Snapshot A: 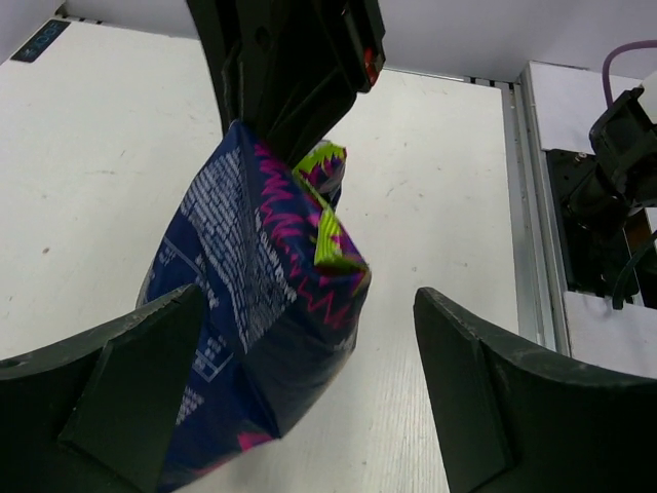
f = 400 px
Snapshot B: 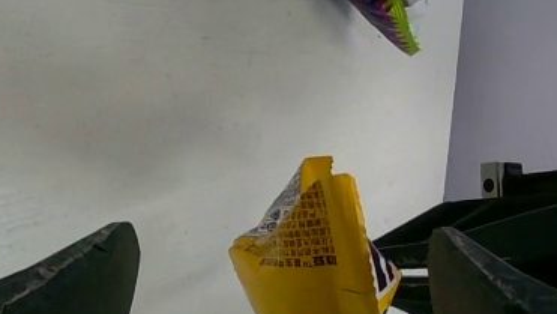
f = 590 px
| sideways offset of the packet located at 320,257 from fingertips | 1.0 centimeters to the right |
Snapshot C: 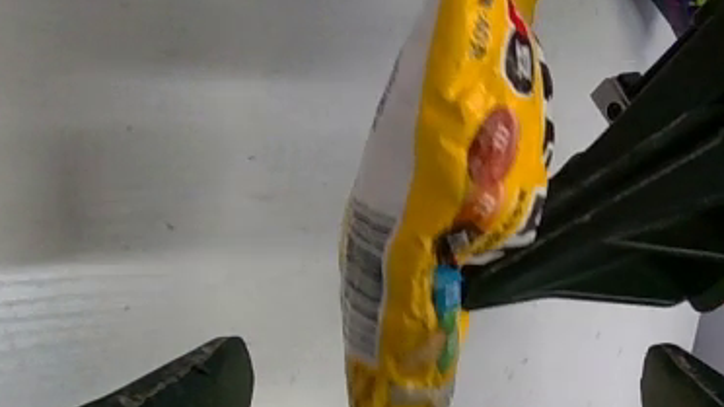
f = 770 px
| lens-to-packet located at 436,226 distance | 14.1 centimeters |
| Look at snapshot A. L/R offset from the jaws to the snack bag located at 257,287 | 1.8 centimeters to the left |
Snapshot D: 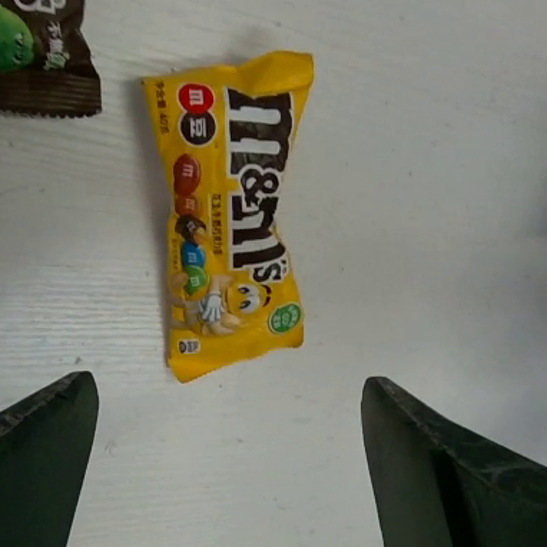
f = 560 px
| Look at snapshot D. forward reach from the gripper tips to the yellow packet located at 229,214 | 8.3 centimeters |
